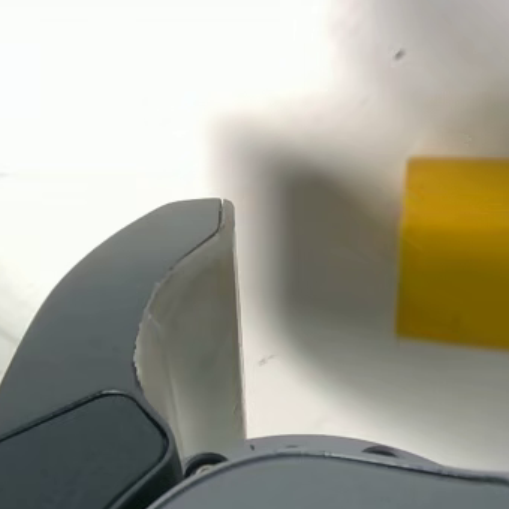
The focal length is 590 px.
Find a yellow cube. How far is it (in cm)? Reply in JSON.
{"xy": [487, 235], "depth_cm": 14.6}
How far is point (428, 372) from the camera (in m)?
0.225
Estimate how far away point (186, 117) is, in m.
0.193
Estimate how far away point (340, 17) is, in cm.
16.2
